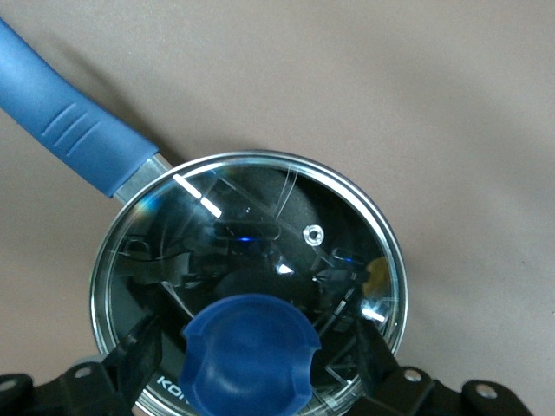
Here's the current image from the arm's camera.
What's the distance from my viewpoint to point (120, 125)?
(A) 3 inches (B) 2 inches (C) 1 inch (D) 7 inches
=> (D) 7 inches
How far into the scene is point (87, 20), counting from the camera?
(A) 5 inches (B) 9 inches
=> (B) 9 inches
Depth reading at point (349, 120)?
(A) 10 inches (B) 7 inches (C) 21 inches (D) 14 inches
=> (A) 10 inches
